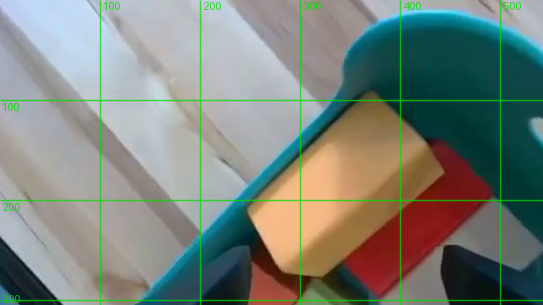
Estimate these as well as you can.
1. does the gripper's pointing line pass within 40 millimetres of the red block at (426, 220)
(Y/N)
Y.
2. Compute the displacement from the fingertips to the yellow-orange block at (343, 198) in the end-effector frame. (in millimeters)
2 left, 12 up, 21 forward
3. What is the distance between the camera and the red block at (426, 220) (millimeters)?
135
